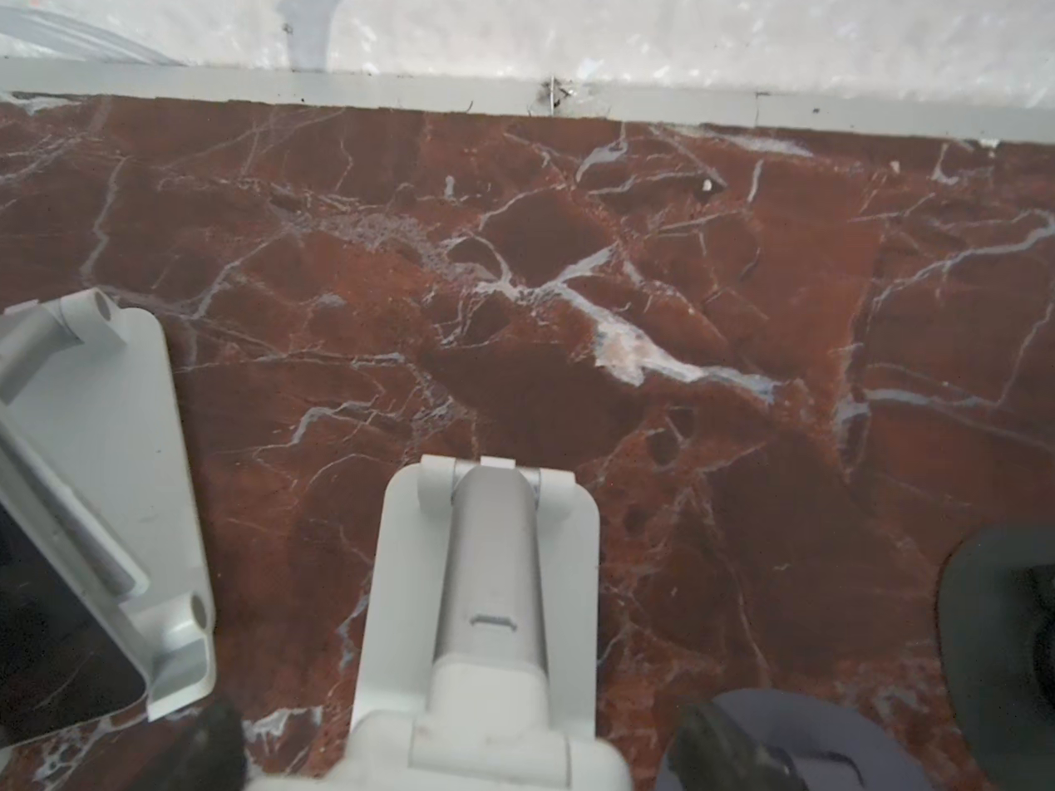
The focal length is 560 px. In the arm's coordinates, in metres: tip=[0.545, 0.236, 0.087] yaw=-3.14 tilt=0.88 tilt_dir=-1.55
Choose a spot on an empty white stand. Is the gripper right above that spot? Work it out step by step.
Empty white stand: pixel (488, 574)
Where the gripper would land: (446, 726)
Gap right in the image ≈ 0.008 m
Gap up in the image ≈ 0.026 m
Image right, in the arm's axes = (cos(yaw), sin(yaw)) = (cos(-3.14), sin(-3.14)) = (-1.000, -0.002)
Image up, in the arm's axes = (-sin(yaw), cos(yaw)) = (0.002, -1.000)
Move = gap right × image right + gap up × image up = 0.008 × (-1.000, -0.002) + 0.026 × (0.002, -1.000) = (-0.008, -0.026) m
New position = tip + move = (0.545, 0.236) + (-0.008, -0.026) = (0.537, 0.210) m
Distance to move = √((-0.008)² + (-0.026)²) = 0.027 m
Lined up (within 0.02 m)? 0.027 ≥ 0.02, so no
